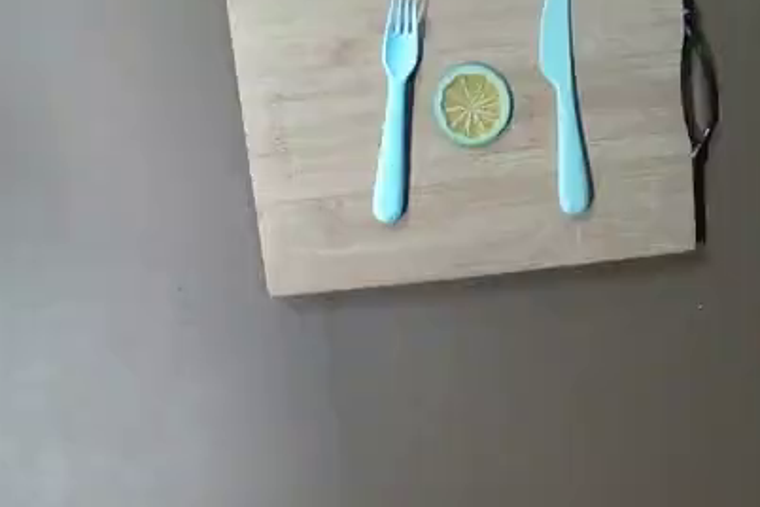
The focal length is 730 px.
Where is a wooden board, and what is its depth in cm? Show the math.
Pixel: (486, 216)
Endpoints: (247, 136), (679, 86)
Size in pixels = sqrt((679 - 247)^2 + (136 - 86)^2) = 435 px
True size ≈ 32.8 cm
Depth = focal length * true size / size in pixels = 730 * 32.8 / 435 = 55.0 cm
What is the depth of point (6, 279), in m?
0.60
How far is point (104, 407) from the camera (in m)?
0.61
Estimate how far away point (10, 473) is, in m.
0.63
